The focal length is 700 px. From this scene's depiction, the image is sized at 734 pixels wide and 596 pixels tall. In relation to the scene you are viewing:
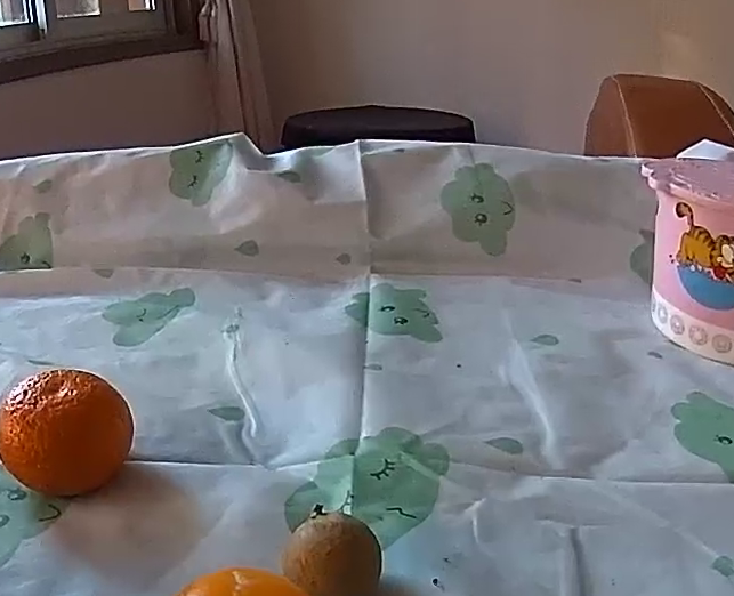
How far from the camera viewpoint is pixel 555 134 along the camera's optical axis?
2363 millimetres

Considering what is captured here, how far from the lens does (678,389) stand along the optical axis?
0.29 meters

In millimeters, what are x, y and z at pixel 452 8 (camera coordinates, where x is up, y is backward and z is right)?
(1026, -2323, 329)

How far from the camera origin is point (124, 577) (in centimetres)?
17.6

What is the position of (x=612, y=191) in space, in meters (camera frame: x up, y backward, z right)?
(0.072, -0.425, 0.156)

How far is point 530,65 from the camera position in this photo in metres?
2.31

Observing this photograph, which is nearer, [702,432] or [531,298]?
[702,432]

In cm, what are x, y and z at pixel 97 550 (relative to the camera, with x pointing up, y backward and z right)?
(-7.3, -18.5, -7.9)

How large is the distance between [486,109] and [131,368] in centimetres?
229.8

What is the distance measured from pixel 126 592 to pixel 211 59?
7.796 ft

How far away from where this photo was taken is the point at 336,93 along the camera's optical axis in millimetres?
2538

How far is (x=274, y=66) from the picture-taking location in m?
2.55

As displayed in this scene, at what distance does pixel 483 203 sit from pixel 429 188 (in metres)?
0.03

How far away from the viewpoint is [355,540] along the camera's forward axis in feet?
0.55

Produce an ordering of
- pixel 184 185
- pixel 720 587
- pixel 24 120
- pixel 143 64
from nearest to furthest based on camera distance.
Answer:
pixel 720 587
pixel 184 185
pixel 24 120
pixel 143 64

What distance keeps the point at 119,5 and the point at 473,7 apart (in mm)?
1171

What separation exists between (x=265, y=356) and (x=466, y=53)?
90.06 inches

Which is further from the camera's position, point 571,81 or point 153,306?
point 571,81

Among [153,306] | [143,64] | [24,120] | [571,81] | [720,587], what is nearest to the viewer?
[720,587]

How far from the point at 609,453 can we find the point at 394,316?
131 mm

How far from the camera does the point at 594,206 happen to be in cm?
41.8

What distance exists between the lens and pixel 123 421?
0.708 feet

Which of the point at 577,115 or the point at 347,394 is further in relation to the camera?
the point at 577,115
